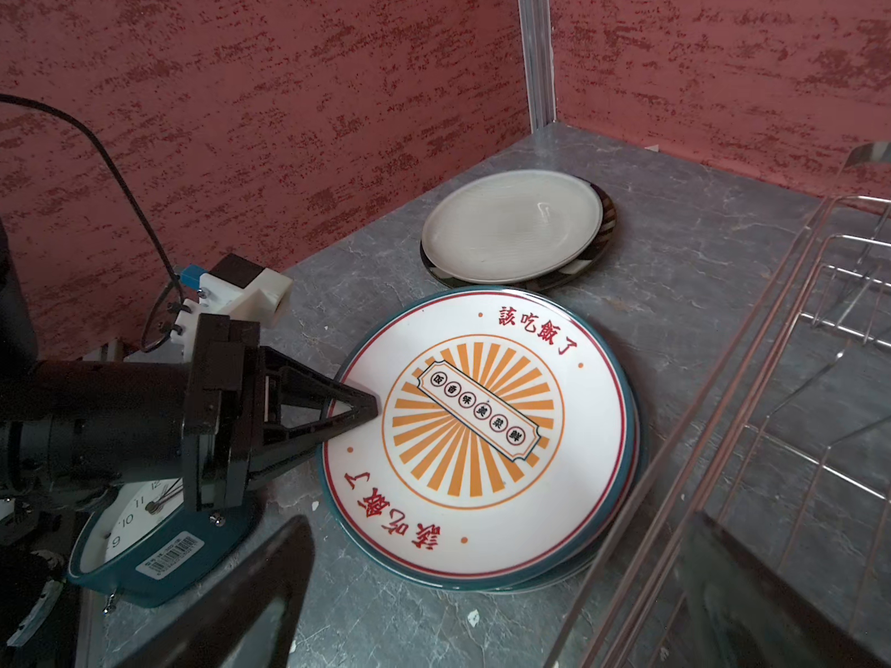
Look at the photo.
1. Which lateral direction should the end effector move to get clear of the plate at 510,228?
left
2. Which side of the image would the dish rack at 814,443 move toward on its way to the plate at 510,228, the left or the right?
left
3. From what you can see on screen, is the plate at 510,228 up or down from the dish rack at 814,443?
up
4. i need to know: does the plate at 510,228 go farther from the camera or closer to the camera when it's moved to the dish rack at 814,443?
closer
